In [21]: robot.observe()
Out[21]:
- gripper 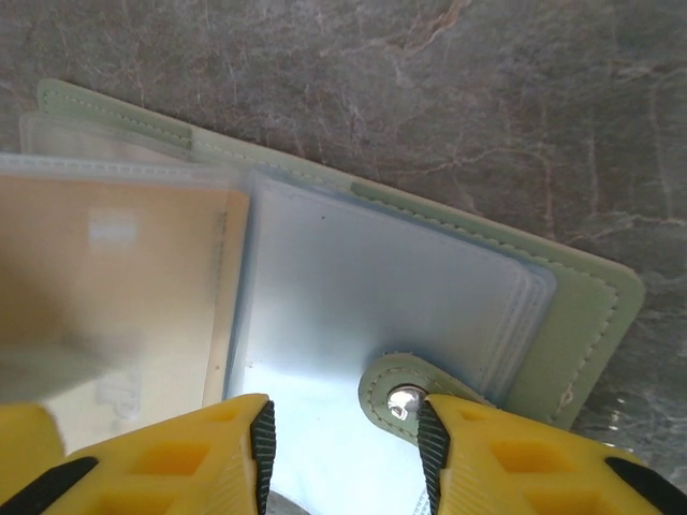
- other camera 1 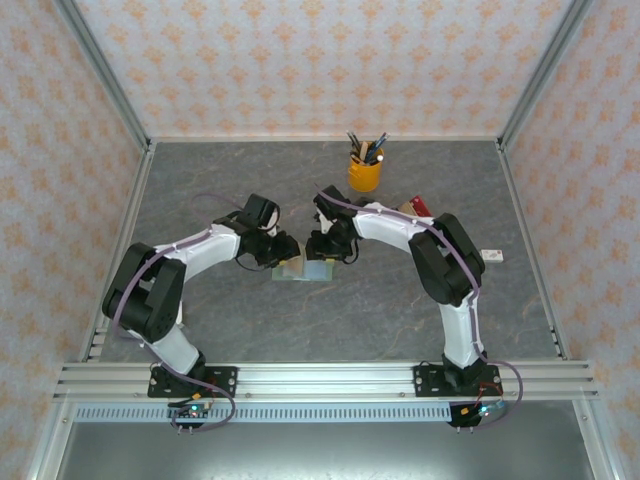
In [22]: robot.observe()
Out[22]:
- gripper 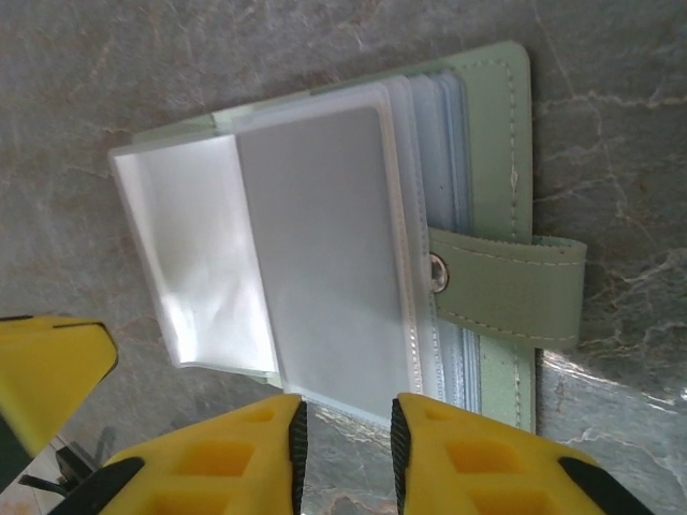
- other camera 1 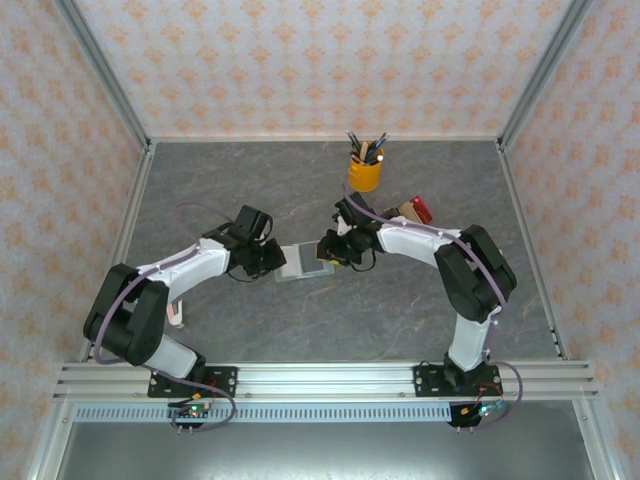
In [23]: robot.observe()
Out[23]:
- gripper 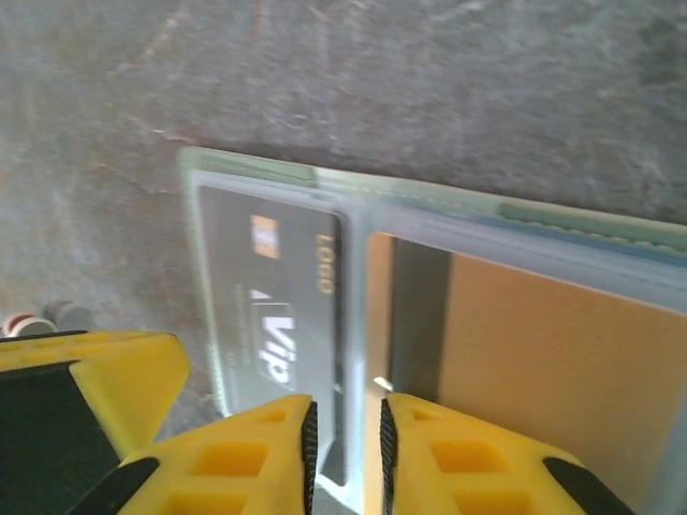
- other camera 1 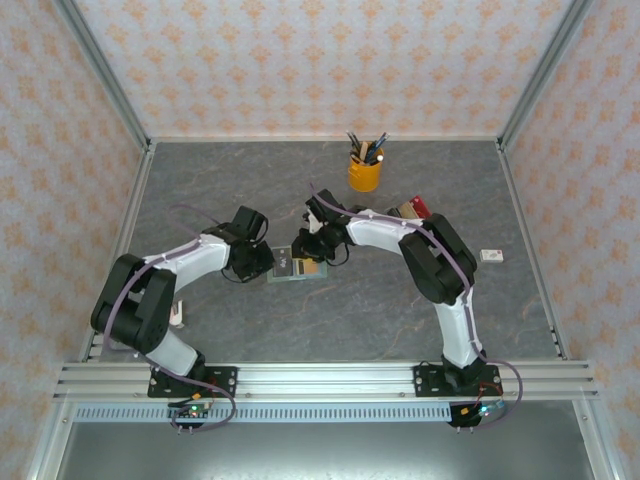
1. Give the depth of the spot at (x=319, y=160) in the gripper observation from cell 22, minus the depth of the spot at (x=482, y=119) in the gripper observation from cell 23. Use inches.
1.3 inches
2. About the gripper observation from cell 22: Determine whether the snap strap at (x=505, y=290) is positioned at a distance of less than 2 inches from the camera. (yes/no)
No
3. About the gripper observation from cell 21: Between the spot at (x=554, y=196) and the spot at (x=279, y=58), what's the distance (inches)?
Approx. 2.5 inches
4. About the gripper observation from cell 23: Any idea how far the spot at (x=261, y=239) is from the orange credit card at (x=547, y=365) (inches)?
Approx. 3.0 inches
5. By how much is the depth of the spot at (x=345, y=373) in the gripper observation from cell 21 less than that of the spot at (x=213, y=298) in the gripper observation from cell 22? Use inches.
2.4 inches
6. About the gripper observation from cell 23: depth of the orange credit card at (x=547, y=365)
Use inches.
Approx. 2.8 inches
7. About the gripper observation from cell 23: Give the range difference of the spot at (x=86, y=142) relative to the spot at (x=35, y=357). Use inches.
Approx. 2.4 inches
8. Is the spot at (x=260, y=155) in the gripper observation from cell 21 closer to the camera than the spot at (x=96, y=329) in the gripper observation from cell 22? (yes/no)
Yes
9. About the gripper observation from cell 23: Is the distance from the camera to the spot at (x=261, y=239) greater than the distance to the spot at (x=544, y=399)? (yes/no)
Yes
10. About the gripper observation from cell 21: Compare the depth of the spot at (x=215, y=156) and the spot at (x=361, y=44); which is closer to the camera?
The spot at (x=361, y=44)
